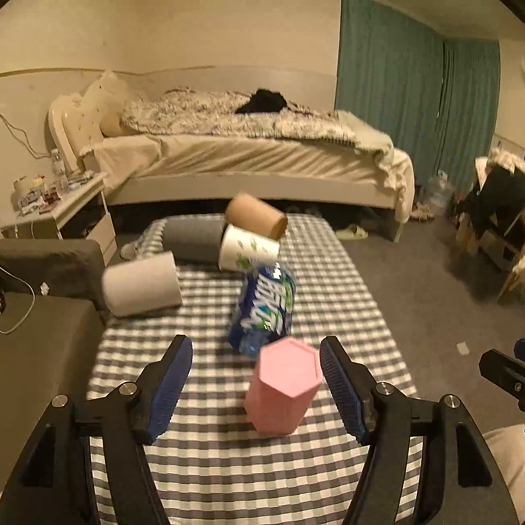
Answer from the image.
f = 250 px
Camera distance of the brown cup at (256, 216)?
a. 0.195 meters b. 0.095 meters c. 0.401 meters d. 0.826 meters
c.
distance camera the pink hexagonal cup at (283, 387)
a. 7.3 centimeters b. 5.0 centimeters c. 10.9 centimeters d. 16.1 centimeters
d.
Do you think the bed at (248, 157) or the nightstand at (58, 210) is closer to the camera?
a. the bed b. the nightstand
b.
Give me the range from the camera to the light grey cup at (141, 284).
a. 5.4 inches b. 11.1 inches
b.
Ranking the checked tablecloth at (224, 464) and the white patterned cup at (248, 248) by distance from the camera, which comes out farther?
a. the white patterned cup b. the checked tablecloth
a.
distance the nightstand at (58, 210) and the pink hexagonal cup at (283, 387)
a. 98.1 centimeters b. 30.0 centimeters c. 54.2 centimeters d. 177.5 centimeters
a.
